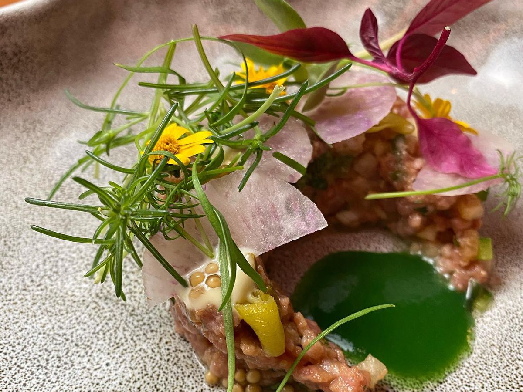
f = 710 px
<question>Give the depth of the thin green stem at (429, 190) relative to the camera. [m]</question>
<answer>0.145 m</answer>
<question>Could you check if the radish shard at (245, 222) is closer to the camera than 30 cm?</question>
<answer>yep</answer>
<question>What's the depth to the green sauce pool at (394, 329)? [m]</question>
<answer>0.148 m</answer>
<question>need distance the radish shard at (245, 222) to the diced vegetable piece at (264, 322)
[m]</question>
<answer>0.020 m</answer>
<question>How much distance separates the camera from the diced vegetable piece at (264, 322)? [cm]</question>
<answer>12.2 cm</answer>
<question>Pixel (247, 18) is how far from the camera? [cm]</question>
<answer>19.3 cm</answer>
